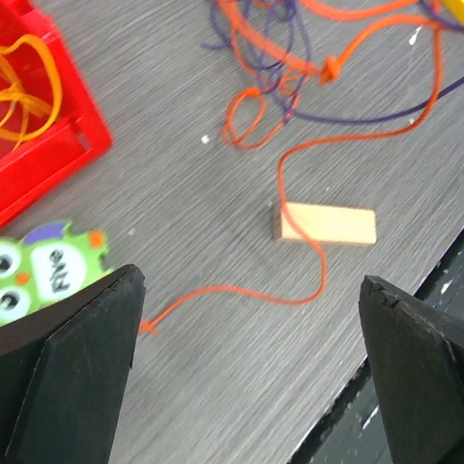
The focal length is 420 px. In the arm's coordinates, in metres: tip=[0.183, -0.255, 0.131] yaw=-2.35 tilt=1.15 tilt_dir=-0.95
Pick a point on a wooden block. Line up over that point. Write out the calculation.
Wooden block: at (329, 223)
Where the gripper would land: (184, 307)
Offset right in the image: about 0.096 m
Offset up in the image: about 0.058 m
Image right, in the arm's axes = (cos(yaw), sin(yaw)) = (cos(-2.35), sin(-2.35)) = (-0.703, -0.711)
Image up, in the arm's axes = (-sin(yaw), cos(yaw)) = (0.711, -0.703)
Move = offset right * image right + offset up * image up = 0.096 * (-0.703, -0.711) + 0.058 * (0.711, -0.703) = (-0.026, -0.109) m
New position = tip + move = (0.183, -0.255) + (-0.026, -0.109) = (0.157, -0.364) m
Length of the move = sqrt((-0.026)^2 + (-0.109)^2) = 0.112 m
Lined up already (within 0.02 m)? 0.112 >= 0.02, so no
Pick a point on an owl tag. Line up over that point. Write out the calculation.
Owl tag: at (38, 271)
Where the gripper would land: (184, 307)
Offset right in the image: about -0.081 m
Offset up in the image: about 0.015 m
Image right, in the arm's axes = (cos(yaw), sin(yaw)) = (cos(-2.35), sin(-2.35)) = (-0.703, -0.711)
Image up, in the arm's axes = (-sin(yaw), cos(yaw)) = (0.711, -0.703)
Move = offset right * image right + offset up * image up = -0.081 * (-0.703, -0.711) + 0.015 * (0.711, -0.703) = (0.068, 0.047) m
New position = tip + move = (0.183, -0.255) + (0.068, 0.047) = (0.251, -0.208) m
Length of the move = sqrt(0.068^2 + 0.047^2) = 0.083 m
Lined up already (within 0.02 m)? 0.083 >= 0.02, so no
